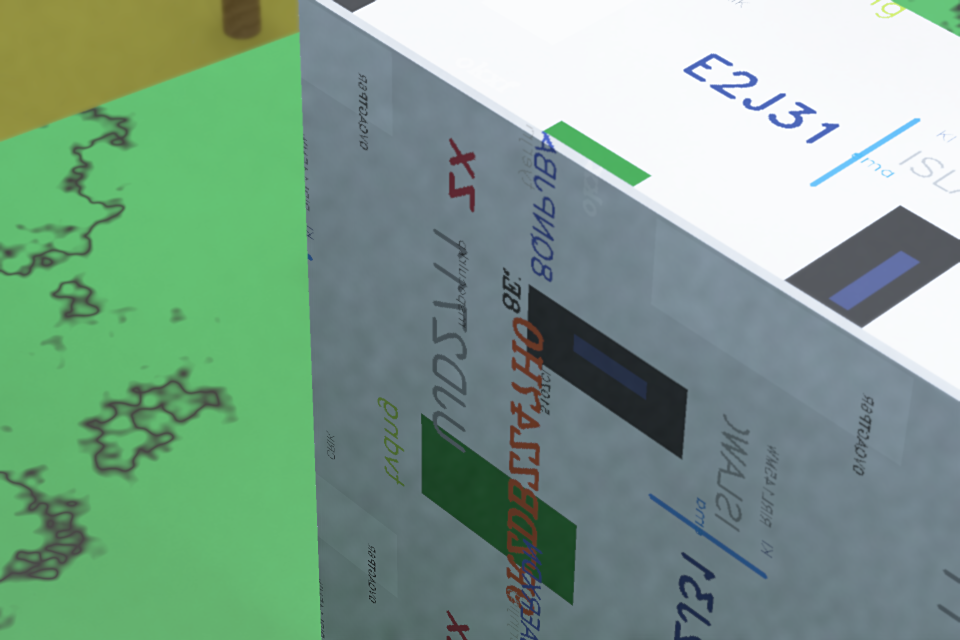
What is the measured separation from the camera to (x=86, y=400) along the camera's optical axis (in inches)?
25.06

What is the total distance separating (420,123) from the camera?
367 millimetres

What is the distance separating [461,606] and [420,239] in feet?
0.213

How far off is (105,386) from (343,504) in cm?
22.2

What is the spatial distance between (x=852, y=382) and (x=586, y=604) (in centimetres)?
7.8

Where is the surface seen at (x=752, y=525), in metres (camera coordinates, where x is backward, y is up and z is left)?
(-0.352, -0.026, -0.034)

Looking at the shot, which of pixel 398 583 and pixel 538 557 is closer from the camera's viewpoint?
pixel 538 557

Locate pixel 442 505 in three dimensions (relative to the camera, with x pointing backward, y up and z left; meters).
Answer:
(-0.407, -0.027, 0.005)

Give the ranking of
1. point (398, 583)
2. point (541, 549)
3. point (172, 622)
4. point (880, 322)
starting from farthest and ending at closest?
point (172, 622)
point (398, 583)
point (541, 549)
point (880, 322)

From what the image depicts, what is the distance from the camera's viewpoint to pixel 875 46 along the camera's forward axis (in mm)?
364

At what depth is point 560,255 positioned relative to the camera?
35.6 centimetres

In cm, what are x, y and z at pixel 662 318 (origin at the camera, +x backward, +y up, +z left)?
(-34.6, 0.0, -2.3)

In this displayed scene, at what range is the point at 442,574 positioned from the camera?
1.364 ft

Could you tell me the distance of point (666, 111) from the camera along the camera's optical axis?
1.155 ft

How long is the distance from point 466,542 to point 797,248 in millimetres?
94

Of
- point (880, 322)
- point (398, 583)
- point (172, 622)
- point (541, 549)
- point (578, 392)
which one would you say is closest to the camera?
point (880, 322)

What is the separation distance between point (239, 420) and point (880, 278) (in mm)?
322

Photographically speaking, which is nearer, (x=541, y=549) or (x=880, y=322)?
(x=880, y=322)

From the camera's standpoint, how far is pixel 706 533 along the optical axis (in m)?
0.360

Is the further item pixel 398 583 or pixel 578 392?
pixel 398 583

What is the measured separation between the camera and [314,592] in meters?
0.591

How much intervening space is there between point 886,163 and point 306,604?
0.270m

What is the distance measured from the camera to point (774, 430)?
340mm
